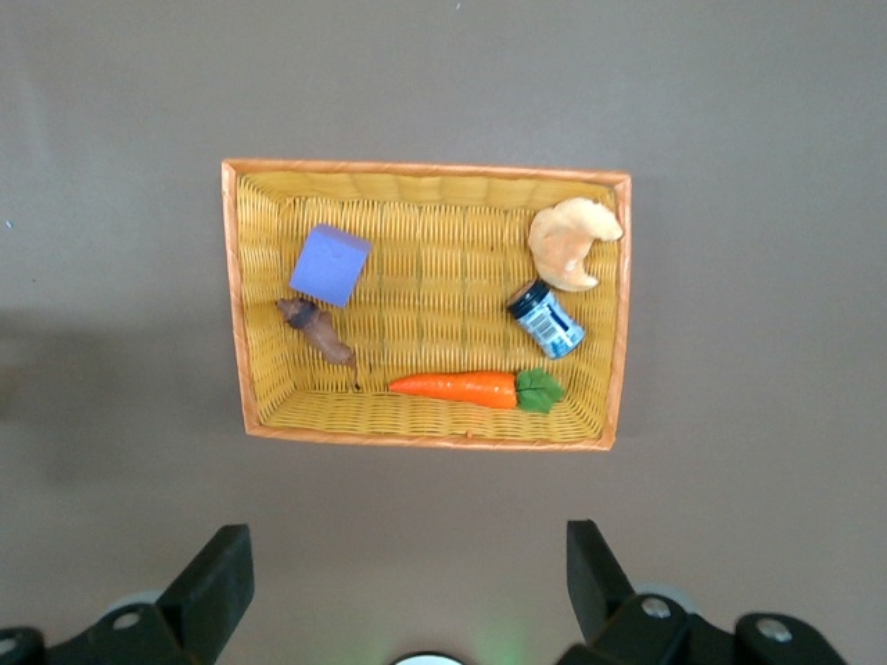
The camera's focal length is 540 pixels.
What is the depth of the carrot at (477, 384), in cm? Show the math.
Actual span ≈ 17.7 cm
Edges: (403, 378), (563, 392)
Apparent span = sqrt((563 - 403)^2 + (392 - 378)^2) = 161 px
Depth = focal length * actual span / apparent span = 540 * 17.7 / 161 = 59.4 cm
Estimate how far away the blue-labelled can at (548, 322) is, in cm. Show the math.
Actual span ≈ 8.3 cm
Edges: (520, 289), (573, 350)
Apparent span = sqrt((573 - 520)^2 + (350 - 289)^2) = 81 px
Depth = focal length * actual span / apparent span = 540 * 8.3 / 81 = 55.3 cm
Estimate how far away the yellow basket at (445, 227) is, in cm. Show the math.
Actual span ≈ 39.6 cm
Edges: (232, 299), (626, 312)
Apparent span = sqrt((626 - 232)^2 + (312 - 299)^2) = 394 px
Depth = focal length * actual span / apparent span = 540 * 39.6 / 394 = 54.3 cm
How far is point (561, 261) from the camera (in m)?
0.537
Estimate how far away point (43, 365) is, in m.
0.621
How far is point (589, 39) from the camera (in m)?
0.539
